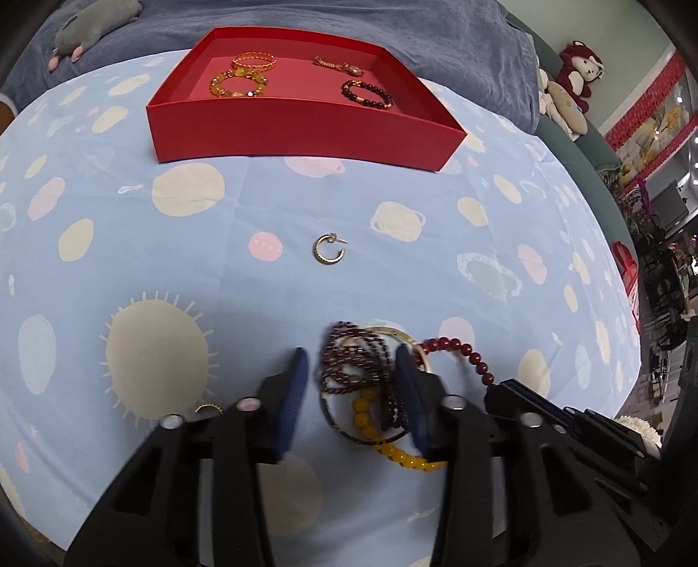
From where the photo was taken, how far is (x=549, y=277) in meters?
0.224

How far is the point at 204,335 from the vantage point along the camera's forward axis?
11.4cm

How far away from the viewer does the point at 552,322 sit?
7.76 inches

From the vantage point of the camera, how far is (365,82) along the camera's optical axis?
0.915ft

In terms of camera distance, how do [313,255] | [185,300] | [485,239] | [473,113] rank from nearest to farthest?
[185,300]
[313,255]
[485,239]
[473,113]

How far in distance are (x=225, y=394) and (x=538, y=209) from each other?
381mm

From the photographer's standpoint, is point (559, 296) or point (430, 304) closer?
point (430, 304)

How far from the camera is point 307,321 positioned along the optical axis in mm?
133

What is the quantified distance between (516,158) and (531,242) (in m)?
0.195

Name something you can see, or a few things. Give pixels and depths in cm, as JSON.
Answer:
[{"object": "planet-print blue cloth", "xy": [175, 262], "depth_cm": 12.2}, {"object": "open red cardboard tray", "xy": [301, 131], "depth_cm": 15.8}]

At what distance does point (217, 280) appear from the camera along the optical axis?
0.127 m

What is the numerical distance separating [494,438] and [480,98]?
1.094m

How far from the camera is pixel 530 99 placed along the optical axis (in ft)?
2.688

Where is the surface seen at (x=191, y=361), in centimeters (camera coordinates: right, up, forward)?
(-7.5, -3.7, 10.7)

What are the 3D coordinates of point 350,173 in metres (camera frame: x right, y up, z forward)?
(0.000, 0.081, 0.187)

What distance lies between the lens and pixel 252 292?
13.1cm

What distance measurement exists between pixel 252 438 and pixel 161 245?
0.118 metres

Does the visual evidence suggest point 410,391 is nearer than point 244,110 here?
Yes
